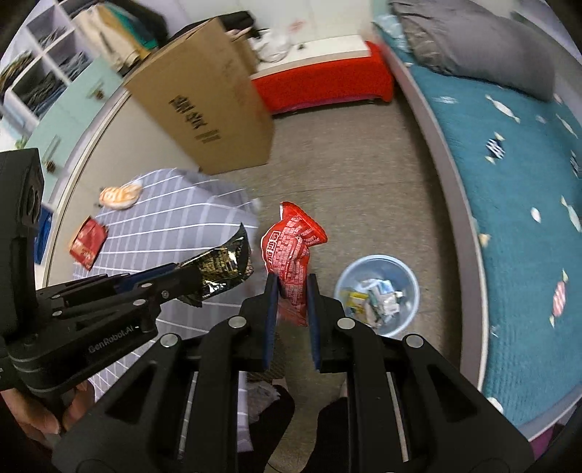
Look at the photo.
How much farther pixel (373, 120) is than pixel (159, 247) from the camera: 87.2 cm.
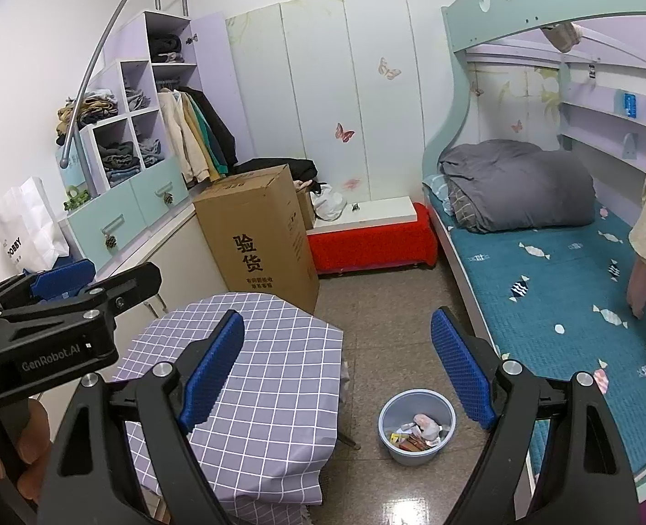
How much farther pixel (266, 35) is than pixel (108, 235) from the camera: 46.0 cm.
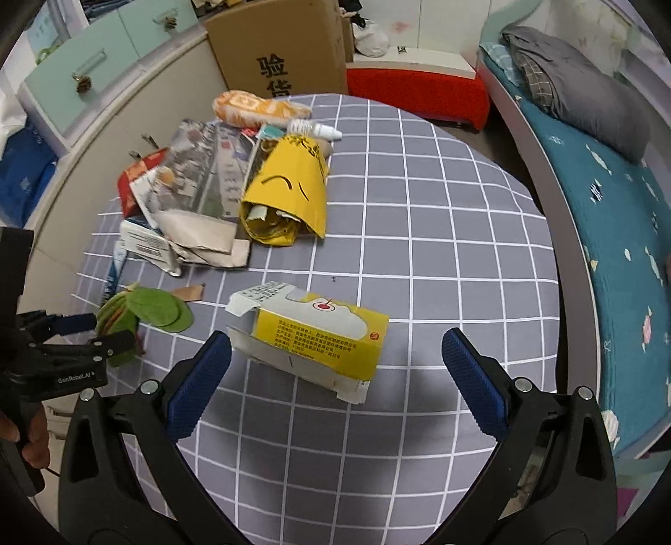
How much farther pixel (409, 125) is than pixel (526, 380) from the camera: 20.4 cm.
